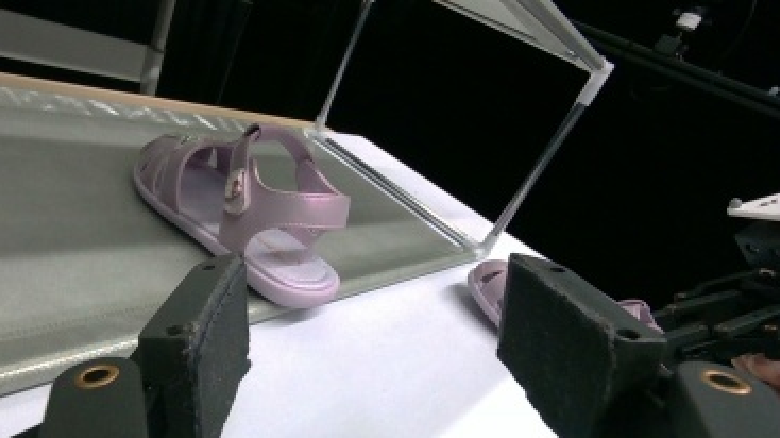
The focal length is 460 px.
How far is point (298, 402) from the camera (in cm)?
20.4
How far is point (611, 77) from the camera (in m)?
1.15
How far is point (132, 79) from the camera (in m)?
1.84
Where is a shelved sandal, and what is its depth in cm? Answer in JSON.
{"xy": [196, 175], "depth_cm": 32.0}
